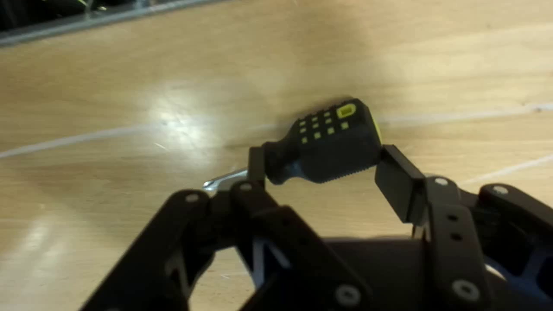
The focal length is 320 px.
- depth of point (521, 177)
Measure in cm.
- ~20 cm
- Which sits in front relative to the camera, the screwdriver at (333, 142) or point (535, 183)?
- The screwdriver at (333, 142)
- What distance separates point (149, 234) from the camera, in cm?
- ~9 cm
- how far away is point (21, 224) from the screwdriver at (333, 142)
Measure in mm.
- ~298 mm
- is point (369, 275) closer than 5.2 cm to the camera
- No
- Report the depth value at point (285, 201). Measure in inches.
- ~9 in
